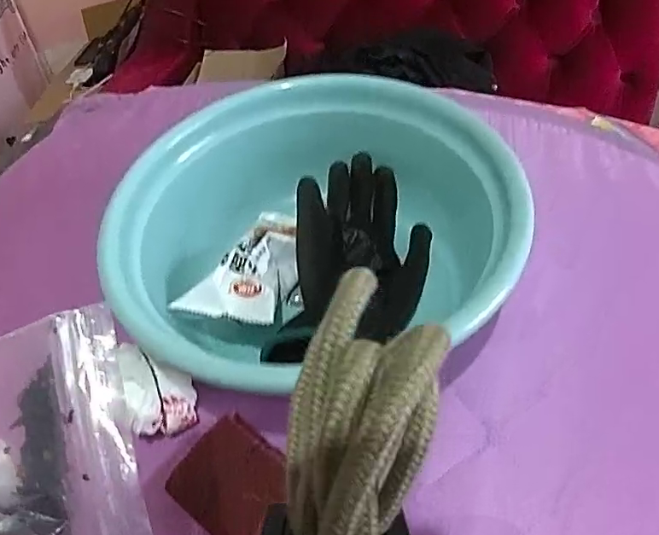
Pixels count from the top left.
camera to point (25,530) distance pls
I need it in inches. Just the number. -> 4.5
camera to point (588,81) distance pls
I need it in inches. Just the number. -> 41.9
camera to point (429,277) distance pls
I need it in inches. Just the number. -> 14.8
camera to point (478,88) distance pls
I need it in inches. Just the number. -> 39.6
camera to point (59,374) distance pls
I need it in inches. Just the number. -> 5.9
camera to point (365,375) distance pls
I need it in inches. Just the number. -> 3.7
